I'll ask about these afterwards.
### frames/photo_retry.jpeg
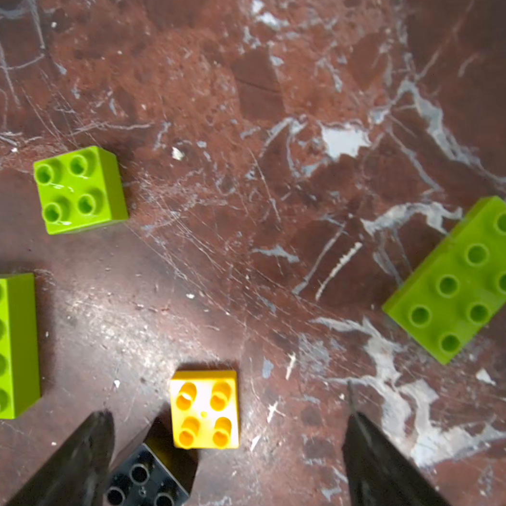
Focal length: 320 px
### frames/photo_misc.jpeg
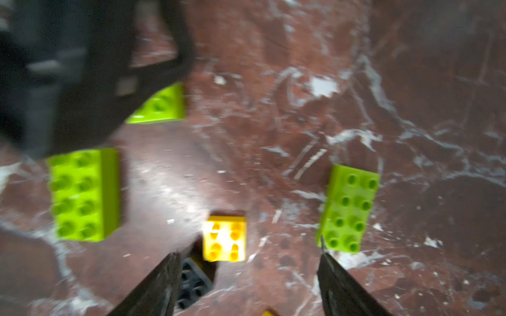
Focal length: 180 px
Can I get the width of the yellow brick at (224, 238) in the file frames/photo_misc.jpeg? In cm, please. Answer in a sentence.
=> I'd say 3.5cm.
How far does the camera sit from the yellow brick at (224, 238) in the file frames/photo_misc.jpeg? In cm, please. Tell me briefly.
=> Roughly 14.1cm from the viewpoint.
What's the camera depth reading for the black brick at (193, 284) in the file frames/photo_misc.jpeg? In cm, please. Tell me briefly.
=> Somewhere near 13.6cm.
